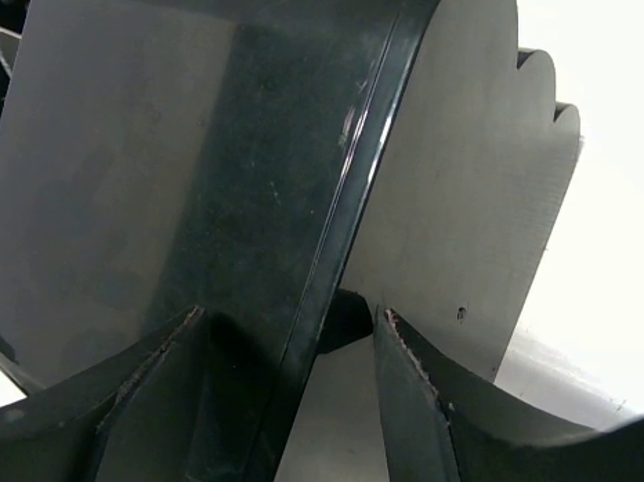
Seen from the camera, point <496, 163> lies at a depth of 7 inches.
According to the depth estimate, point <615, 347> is 10 inches from the camera.
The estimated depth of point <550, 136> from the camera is 9 inches.
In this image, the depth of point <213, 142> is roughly 6 inches.
